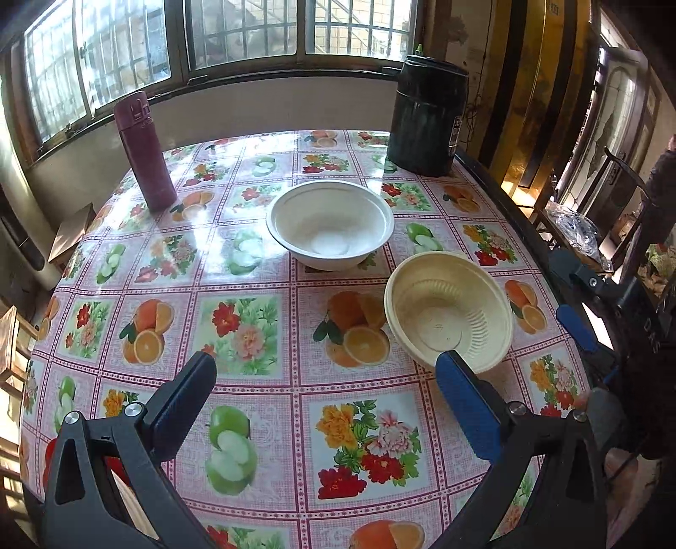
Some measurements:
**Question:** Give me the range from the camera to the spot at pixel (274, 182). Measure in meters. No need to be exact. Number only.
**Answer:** 0.44

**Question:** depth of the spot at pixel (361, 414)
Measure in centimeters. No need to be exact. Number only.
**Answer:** 21

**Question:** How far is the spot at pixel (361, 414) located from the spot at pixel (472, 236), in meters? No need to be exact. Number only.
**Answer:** 0.32

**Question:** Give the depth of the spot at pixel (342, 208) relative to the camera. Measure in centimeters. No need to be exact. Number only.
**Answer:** 35

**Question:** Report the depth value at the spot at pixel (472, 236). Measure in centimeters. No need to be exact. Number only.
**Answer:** 37

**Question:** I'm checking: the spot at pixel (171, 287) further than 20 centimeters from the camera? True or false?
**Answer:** True.

